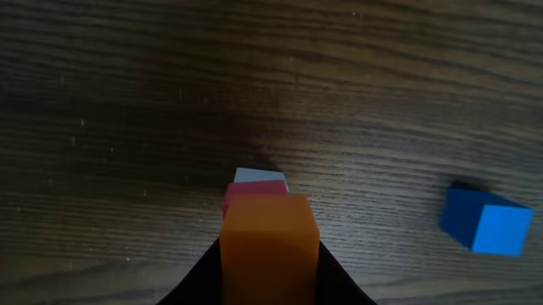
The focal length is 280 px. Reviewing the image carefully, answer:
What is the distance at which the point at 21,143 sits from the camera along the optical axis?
0.144 m

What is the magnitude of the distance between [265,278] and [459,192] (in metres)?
0.134

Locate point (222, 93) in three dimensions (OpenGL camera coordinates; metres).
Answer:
(-0.022, 0.031, -0.144)

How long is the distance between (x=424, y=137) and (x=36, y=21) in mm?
210

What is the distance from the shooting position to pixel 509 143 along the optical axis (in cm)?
15.6

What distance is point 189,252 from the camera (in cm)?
16.0

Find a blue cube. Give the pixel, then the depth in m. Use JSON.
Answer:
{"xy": [486, 222], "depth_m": 0.136}

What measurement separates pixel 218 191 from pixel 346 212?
0.075 meters

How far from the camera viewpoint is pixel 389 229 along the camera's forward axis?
6.39 inches

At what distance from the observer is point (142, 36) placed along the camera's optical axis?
0.451 feet

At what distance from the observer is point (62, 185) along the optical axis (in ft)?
0.490

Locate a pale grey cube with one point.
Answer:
(258, 176)

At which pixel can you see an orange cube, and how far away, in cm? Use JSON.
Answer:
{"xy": [271, 241], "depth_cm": 7.4}

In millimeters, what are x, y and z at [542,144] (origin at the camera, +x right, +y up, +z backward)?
(159, 5, -157)

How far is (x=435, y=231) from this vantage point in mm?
164

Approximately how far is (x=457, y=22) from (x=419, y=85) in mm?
37

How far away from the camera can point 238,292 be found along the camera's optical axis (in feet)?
0.254
